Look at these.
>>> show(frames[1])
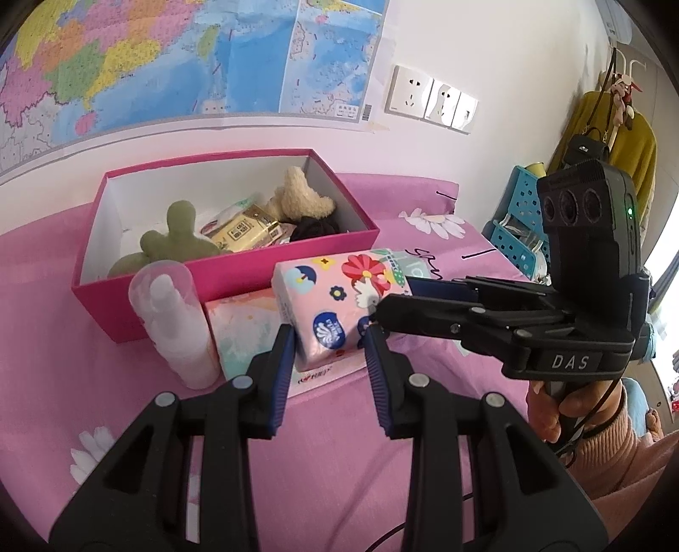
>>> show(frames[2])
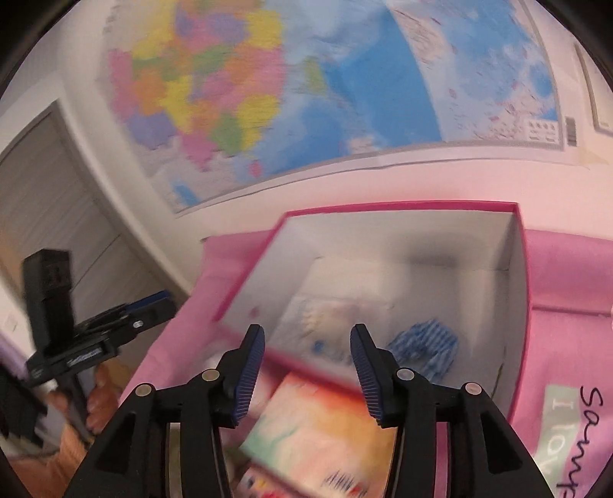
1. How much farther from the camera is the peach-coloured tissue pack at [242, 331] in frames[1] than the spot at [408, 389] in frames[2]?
4.5 inches
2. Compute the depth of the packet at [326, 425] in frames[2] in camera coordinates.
5.8 inches
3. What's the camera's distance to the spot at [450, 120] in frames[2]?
6.1 inches
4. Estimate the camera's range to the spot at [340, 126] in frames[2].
8.7 inches
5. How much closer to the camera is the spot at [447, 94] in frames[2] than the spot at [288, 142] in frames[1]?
8.5 inches
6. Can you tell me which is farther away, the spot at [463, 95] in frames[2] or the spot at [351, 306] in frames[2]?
the spot at [351, 306] in frames[2]
